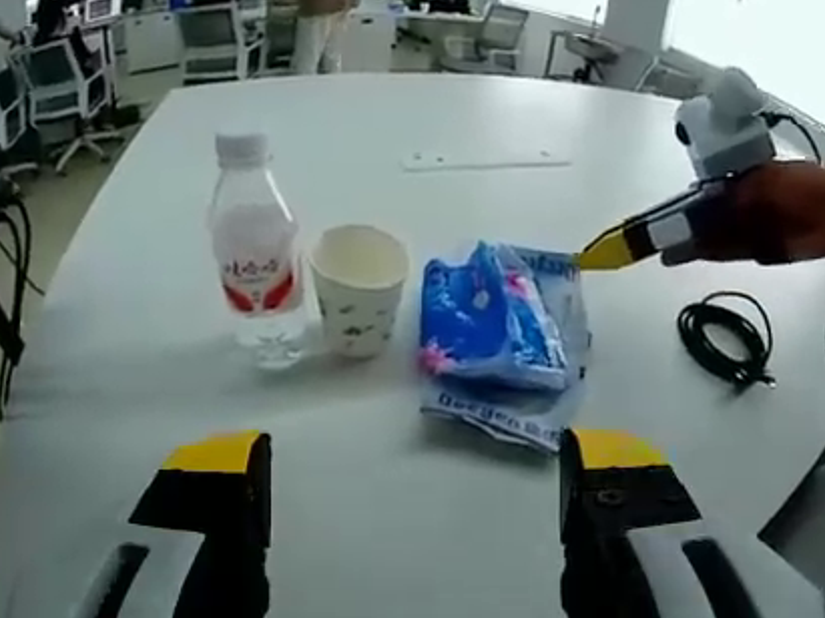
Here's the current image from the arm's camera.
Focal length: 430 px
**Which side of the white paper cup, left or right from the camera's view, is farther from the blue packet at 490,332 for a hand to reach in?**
left

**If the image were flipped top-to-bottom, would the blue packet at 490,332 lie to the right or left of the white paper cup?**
right

